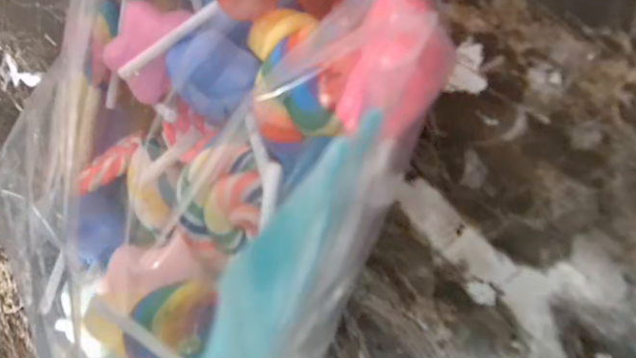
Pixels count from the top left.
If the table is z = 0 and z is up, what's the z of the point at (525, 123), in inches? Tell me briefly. It's 0.0 in up.
